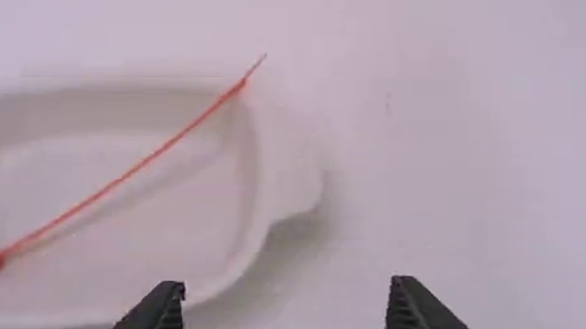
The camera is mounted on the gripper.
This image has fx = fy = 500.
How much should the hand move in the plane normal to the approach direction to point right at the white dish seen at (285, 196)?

Go 0.2 cm to the left and 6.3 cm down.

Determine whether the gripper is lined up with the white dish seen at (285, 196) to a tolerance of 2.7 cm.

No.

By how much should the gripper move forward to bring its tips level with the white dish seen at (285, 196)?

Around 13.1 cm to go.

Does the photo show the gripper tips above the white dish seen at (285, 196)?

No.

